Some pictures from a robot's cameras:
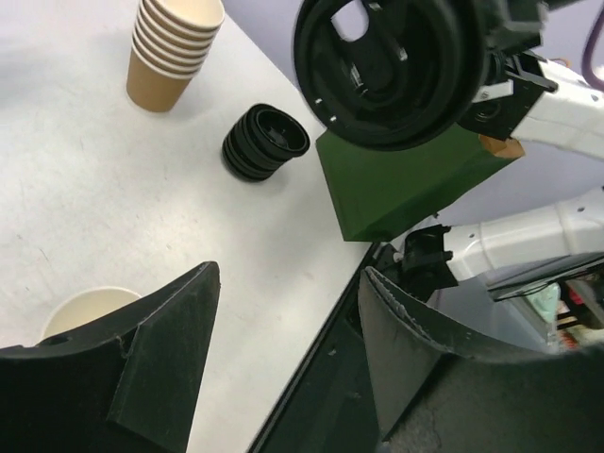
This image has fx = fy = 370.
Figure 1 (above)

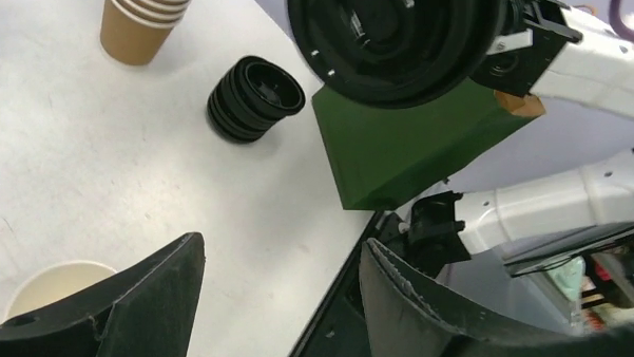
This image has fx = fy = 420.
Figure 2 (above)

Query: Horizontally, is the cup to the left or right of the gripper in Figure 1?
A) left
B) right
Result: A
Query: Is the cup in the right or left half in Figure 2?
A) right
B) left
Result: B
